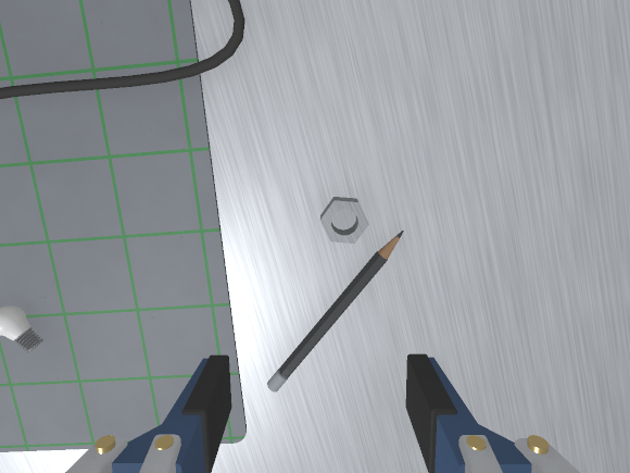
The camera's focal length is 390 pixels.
The bulb seen at <14, 326> lies to the gripper's left.
To line the gripper up with the pencil seen at <332, 314>, it needs to move 1.1 centimeters right.
Aligning the claw with the nut seen at <349, 233> in the tool frame takes 2.0 centimeters right and 3.2 centimeters up.
The surface at <405, 253> sits 12.9 centimeters from the gripper's fingertips.
Seen from the wrist camera, the surface at <571, 224> is offset from the fingertips by 15.9 centimeters right.
For the fingertips to be even with the pencil seen at <332, 314>, the arm must advance 10.8 centimeters.
